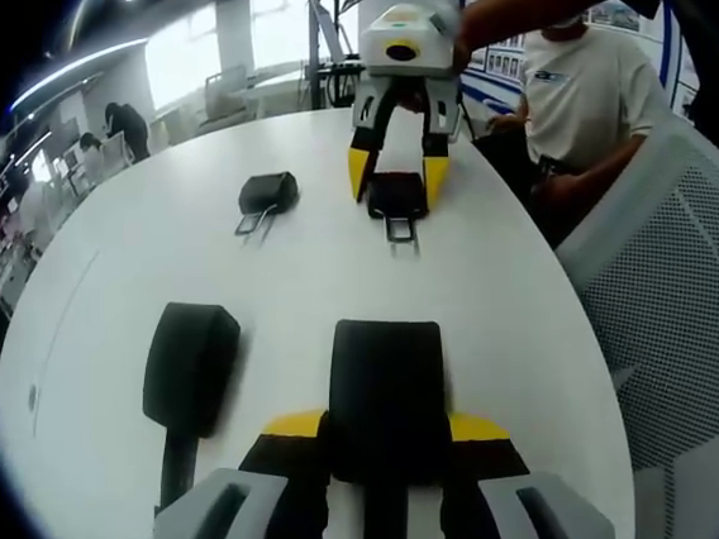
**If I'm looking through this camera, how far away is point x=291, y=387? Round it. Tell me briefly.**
Around 13 cm.

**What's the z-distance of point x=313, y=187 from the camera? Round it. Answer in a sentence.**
The camera is 28 cm from point x=313, y=187.

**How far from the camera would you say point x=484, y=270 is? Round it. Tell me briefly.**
Around 18 cm.

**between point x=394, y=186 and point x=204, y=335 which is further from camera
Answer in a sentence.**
That's point x=394, y=186.

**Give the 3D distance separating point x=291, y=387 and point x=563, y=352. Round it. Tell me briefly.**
Estimated: 17 cm.

